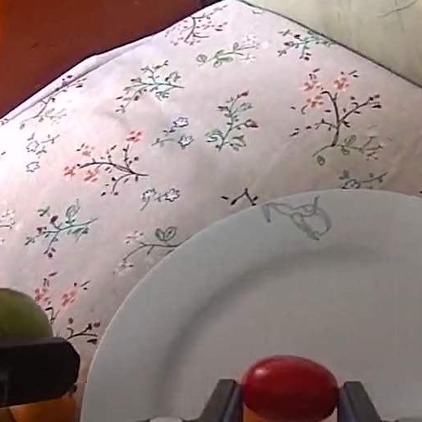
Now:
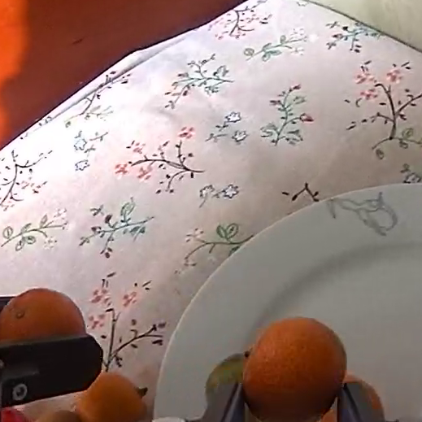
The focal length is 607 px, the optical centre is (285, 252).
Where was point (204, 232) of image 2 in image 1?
[143, 235]
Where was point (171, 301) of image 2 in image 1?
[106, 301]
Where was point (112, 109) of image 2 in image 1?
[65, 112]
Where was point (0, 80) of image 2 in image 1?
out of view
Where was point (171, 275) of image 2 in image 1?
[109, 275]
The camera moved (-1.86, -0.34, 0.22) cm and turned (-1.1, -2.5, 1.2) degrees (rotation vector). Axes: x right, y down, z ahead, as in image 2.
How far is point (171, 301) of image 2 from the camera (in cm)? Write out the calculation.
In image 1: (106, 301)
Lens distortion: too large to triangulate
Depth ~ 28.5 cm
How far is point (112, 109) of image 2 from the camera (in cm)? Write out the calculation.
In image 1: (65, 112)
Lens distortion: too large to triangulate
Depth ~ 38.9 cm
